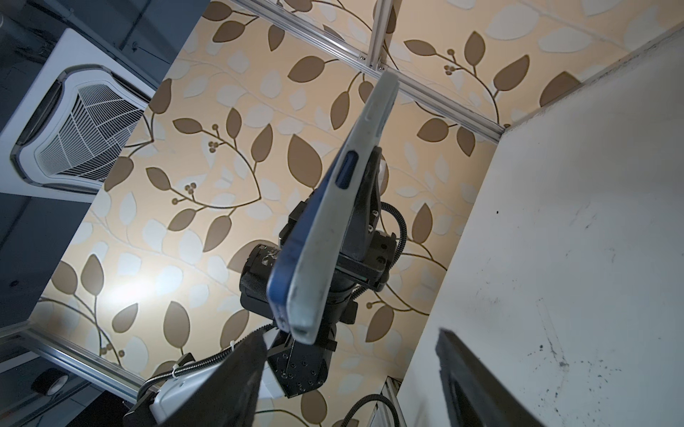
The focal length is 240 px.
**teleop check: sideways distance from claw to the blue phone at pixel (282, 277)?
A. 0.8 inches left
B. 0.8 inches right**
A.

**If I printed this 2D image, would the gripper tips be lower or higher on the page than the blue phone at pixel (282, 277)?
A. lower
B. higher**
A.

